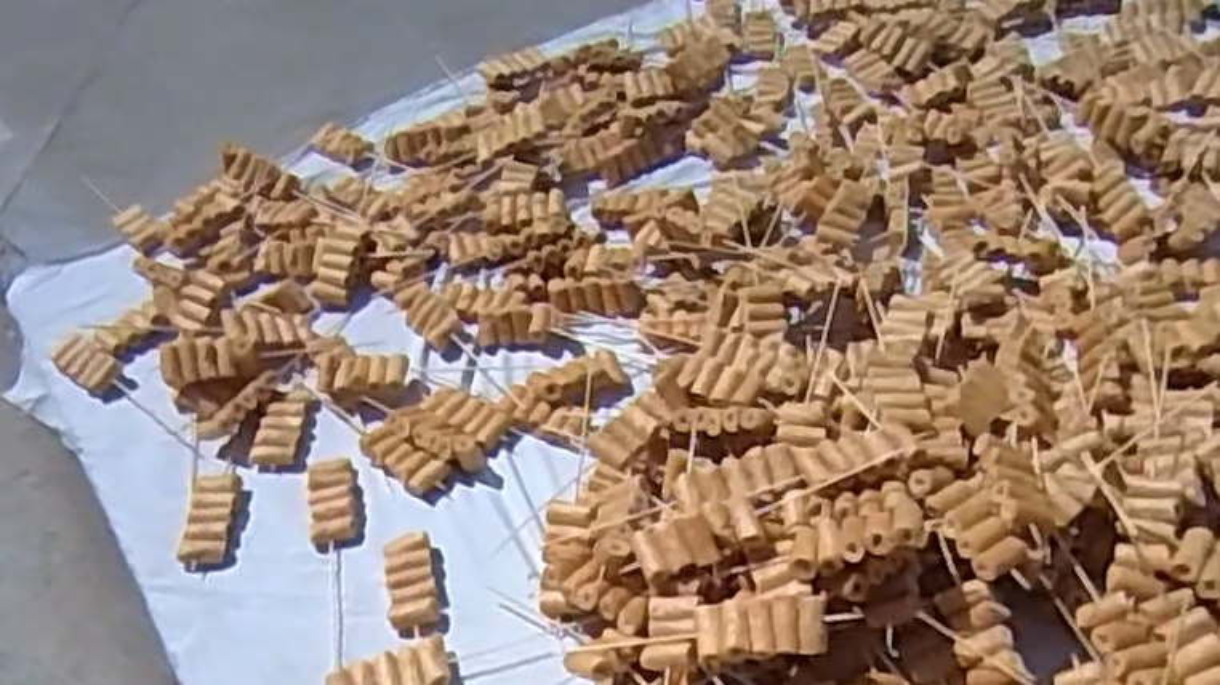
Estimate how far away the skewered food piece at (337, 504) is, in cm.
101.6
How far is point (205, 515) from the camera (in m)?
1.002
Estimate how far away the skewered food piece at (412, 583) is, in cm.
94.8
